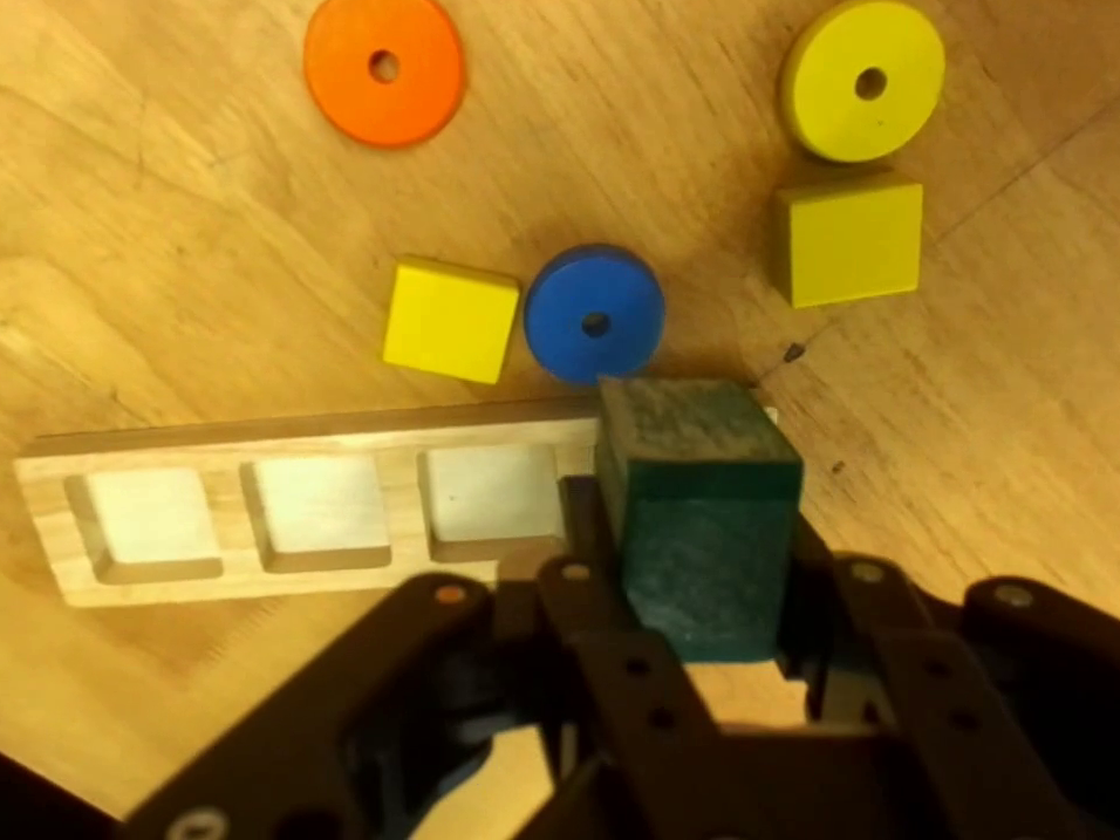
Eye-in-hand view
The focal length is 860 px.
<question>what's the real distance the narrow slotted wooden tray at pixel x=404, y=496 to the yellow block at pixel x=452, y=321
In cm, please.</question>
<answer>5.6 cm.</answer>
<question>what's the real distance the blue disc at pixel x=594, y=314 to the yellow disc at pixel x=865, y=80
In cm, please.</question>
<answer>8.7 cm.</answer>
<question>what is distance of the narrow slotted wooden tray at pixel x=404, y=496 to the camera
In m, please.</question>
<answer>0.251 m.</answer>
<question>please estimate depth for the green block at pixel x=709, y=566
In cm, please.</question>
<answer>14.0 cm.</answer>
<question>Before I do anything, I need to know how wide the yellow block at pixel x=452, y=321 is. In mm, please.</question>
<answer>32 mm.</answer>
